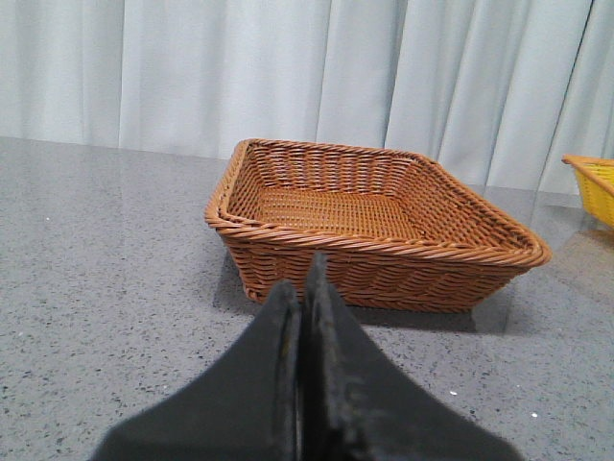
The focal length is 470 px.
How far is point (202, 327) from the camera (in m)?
0.306
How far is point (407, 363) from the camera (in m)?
0.294
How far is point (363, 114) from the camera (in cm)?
77.1
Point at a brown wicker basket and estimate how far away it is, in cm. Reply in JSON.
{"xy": [384, 254], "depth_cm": 30.0}
